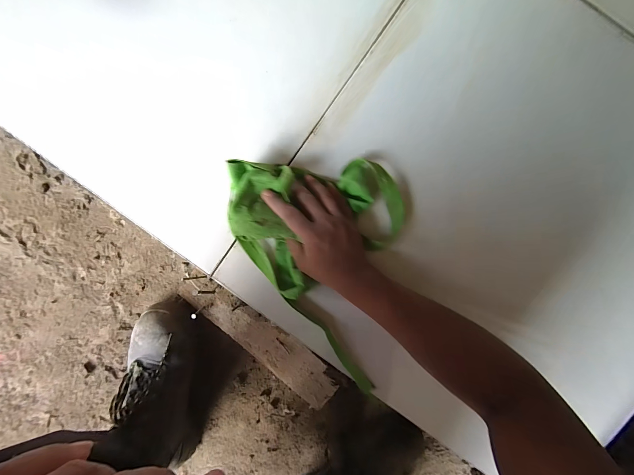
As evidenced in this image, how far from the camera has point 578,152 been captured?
403mm

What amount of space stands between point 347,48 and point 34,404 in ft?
2.618

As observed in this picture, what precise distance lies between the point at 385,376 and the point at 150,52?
27.48 inches

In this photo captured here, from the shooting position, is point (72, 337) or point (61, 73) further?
point (72, 337)

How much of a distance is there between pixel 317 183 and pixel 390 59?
20.1 cm

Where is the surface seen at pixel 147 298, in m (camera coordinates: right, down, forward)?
(-0.294, 0.106, 0.489)

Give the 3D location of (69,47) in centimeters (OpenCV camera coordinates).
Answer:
(-37.1, -28.5, 42.3)

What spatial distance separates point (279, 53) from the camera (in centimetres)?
39.4

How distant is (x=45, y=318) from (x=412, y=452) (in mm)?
652

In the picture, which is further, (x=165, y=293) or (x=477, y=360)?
(x=165, y=293)

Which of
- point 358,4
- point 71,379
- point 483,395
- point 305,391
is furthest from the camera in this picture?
point 71,379

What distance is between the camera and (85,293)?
1.626 feet

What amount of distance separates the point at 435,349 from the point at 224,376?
358mm

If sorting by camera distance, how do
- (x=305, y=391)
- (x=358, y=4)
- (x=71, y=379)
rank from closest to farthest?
(x=358, y=4)
(x=305, y=391)
(x=71, y=379)

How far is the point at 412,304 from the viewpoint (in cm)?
33.6

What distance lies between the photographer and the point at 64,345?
1.642 feet

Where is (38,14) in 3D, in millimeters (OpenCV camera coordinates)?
(-408, -327, 412)

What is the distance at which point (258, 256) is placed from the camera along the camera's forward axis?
15.58 inches

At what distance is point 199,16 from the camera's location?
0.398 meters

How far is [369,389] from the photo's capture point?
1.327ft

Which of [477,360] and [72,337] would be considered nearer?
[477,360]

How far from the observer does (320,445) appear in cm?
49.0

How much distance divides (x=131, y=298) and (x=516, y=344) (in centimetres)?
75.8
